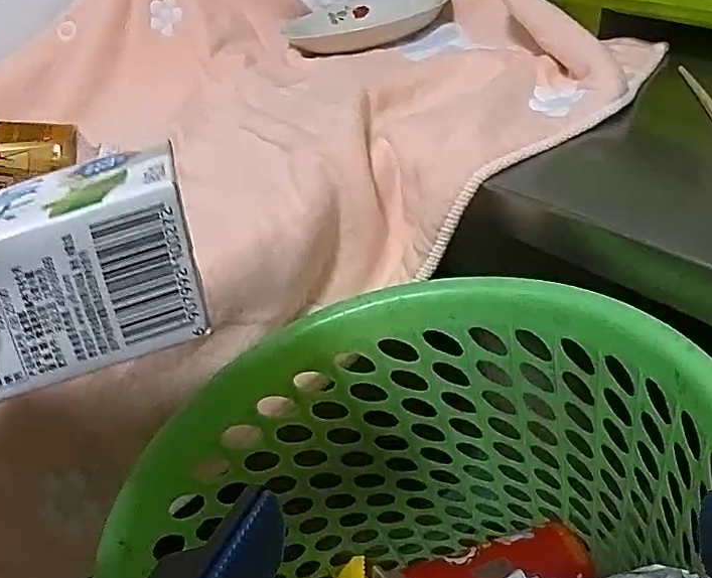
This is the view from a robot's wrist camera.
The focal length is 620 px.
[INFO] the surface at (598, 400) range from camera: 10.8 inches
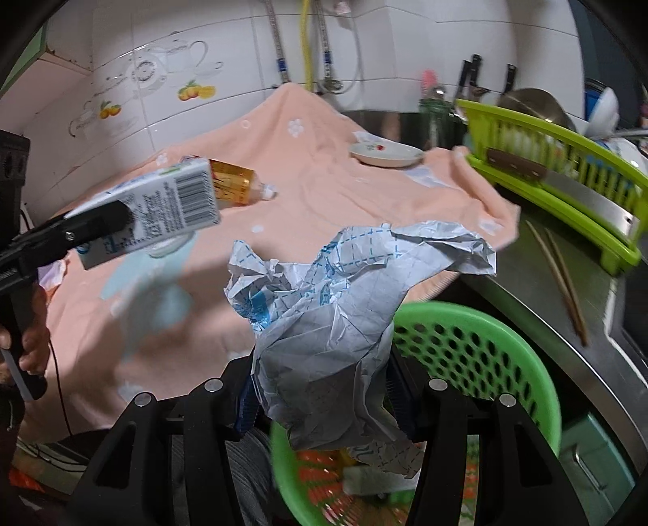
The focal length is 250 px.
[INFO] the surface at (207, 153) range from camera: 21.0 inches
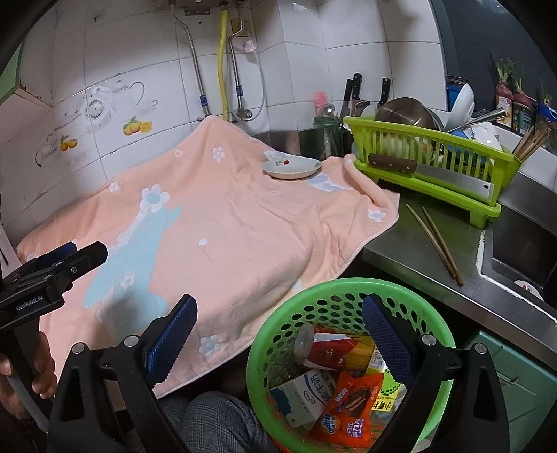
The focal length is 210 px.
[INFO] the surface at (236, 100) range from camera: 25.8 inches
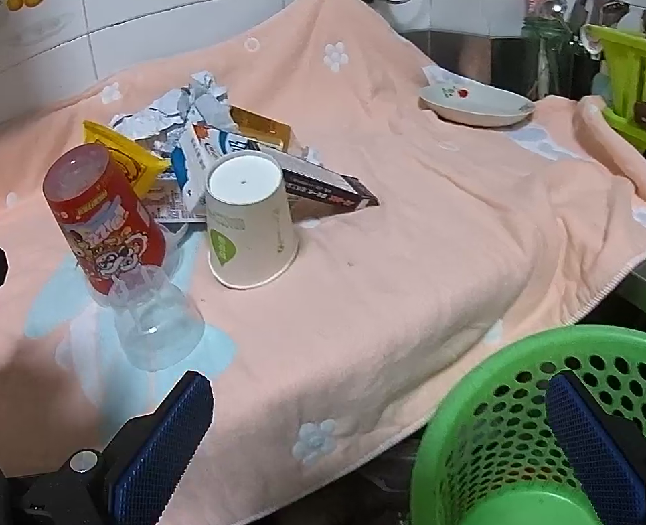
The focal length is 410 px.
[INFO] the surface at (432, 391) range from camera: 12.2 inches
